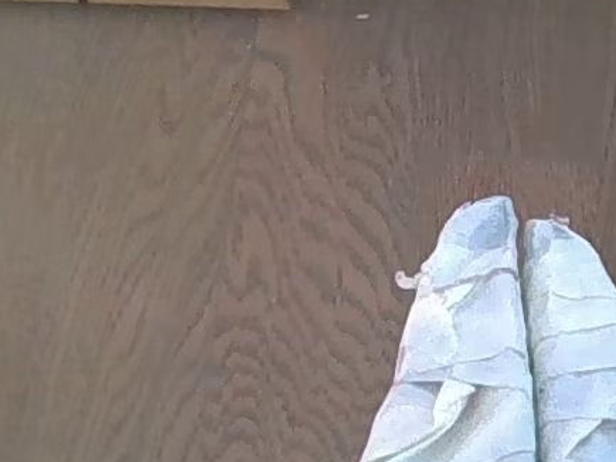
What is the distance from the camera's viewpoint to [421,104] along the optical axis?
0.68 meters

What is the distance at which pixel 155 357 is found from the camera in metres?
0.67

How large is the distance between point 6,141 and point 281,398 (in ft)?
0.93

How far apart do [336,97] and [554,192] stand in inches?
6.88

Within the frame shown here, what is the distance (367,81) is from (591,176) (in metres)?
0.18

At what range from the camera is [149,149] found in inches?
27.83

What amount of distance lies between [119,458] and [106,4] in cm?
34.0

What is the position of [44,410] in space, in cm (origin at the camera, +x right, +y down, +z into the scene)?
(-18.3, 12.7, 67.6)

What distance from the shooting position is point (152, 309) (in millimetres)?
679

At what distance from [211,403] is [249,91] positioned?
23.0 centimetres

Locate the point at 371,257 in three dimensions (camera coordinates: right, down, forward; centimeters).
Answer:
(4.7, 1.9, 66.2)

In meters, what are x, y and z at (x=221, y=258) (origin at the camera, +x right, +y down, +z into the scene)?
(-0.060, 0.020, 0.679)

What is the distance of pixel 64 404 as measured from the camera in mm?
674

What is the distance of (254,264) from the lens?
0.67 meters

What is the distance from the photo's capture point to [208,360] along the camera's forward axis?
664 mm

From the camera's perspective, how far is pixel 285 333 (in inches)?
25.96

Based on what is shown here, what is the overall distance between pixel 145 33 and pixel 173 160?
0.10m

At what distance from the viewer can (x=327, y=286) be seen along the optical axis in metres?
0.66
